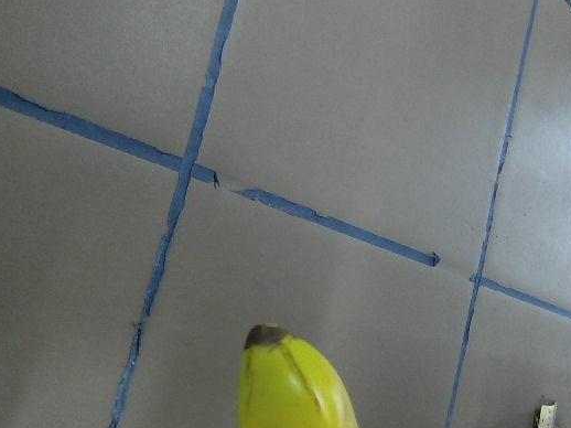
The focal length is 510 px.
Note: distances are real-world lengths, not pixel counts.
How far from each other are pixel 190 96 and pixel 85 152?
8.2 cm

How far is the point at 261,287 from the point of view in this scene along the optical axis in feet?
1.30

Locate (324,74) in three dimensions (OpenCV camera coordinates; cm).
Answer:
(3.2, -11.5, 42.8)

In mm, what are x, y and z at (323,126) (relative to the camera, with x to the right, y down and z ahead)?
(32, -73, 429)

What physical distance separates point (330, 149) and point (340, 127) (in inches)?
0.88

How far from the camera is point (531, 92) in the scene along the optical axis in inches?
25.89

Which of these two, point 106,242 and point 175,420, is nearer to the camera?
point 106,242

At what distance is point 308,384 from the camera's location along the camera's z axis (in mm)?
143

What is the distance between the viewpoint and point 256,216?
0.39m

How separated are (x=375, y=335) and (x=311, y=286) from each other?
101 mm

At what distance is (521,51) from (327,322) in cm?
43.1

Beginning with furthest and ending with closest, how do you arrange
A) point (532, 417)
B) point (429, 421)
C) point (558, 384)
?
point (558, 384), point (532, 417), point (429, 421)

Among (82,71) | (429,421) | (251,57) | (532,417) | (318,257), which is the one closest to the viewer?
(82,71)

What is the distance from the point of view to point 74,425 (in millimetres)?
307

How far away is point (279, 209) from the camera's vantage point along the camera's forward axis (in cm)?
40.3

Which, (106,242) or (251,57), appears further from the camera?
(251,57)

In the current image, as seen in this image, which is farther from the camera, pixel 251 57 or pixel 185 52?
pixel 251 57

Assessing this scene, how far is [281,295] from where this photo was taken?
1.341 ft

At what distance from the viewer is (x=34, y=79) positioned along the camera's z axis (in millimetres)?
286

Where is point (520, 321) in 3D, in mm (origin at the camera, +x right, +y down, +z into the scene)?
(308, 141, 672)

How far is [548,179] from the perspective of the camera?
0.70 m

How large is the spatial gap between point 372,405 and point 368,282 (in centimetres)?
12.0
